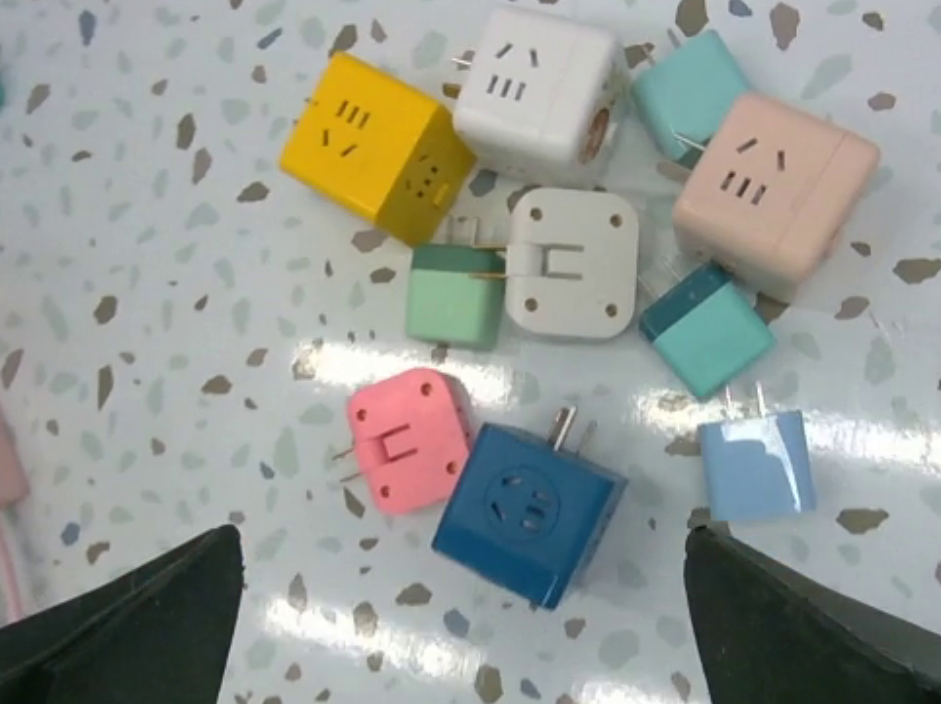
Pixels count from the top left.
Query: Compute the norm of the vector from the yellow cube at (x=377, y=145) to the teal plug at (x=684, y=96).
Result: 13.2 cm
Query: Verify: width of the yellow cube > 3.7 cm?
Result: yes
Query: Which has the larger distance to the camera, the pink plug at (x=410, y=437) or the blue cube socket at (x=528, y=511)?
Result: the pink plug
